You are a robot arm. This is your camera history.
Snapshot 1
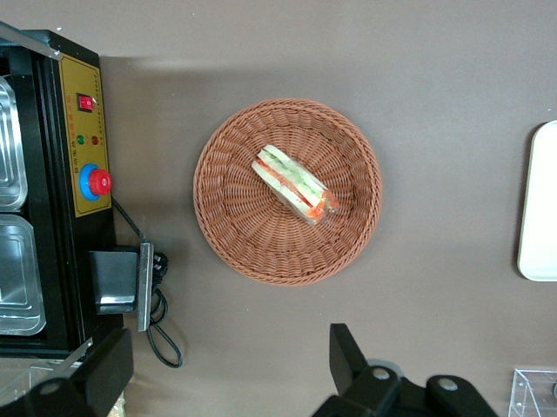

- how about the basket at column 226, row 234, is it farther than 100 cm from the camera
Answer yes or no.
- No.
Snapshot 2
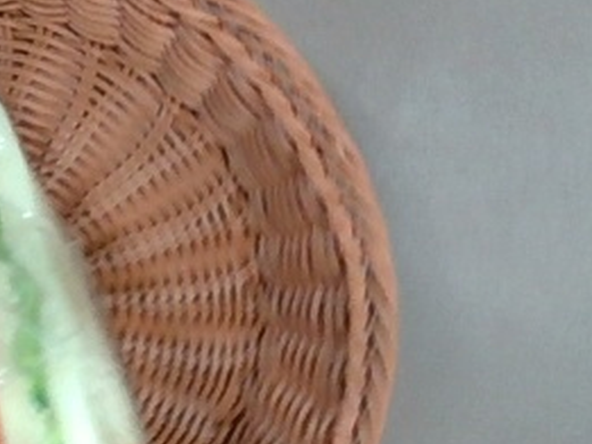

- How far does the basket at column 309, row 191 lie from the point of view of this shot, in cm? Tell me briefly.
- Somewhere near 28.8 cm.
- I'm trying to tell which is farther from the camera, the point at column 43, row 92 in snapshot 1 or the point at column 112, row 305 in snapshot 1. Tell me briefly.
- Farther: the point at column 112, row 305 in snapshot 1
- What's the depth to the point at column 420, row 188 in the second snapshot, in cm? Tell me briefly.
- The point at column 420, row 188 in the second snapshot sits about 34.8 cm away.
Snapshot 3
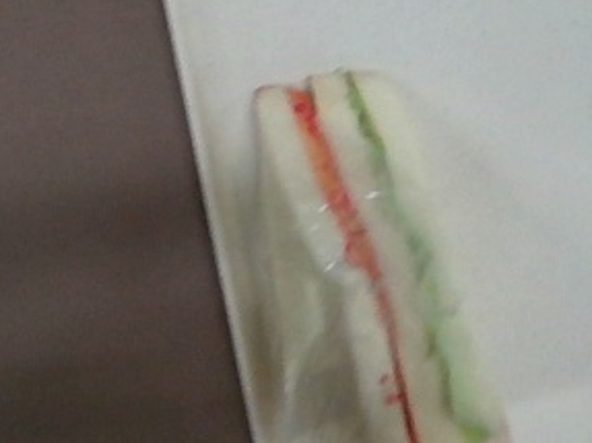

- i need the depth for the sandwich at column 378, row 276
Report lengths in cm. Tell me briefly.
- Close to 25.4 cm.
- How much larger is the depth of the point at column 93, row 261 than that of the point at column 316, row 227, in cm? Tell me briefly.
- The point at column 93, row 261 is farther by 5.4 cm.
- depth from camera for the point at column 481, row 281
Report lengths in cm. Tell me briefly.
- Approximately 31.9 cm.
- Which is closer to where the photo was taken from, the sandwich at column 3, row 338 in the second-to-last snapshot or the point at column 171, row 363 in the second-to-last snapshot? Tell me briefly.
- The sandwich at column 3, row 338 in the second-to-last snapshot is nearer the lens.
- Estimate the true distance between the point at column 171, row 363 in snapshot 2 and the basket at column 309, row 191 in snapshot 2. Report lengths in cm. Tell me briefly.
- About 8.9 cm, straight-line.
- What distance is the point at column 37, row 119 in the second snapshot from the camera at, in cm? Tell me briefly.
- Maybe 30.1 cm.
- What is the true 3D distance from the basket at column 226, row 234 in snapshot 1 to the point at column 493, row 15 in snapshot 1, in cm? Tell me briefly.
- roughly 53.4 cm
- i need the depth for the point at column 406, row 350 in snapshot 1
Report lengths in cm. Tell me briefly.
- I'd say 61.6 cm.
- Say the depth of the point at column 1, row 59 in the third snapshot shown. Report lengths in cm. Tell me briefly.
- The depth is 30.4 cm.
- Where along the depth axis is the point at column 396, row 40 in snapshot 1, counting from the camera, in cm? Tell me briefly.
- 52.2 cm or so.
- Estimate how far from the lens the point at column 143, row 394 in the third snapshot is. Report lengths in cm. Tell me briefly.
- It's roughly 33.0 cm from the lens.
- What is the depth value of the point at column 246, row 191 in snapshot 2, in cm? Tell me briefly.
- Looks like 32.5 cm.
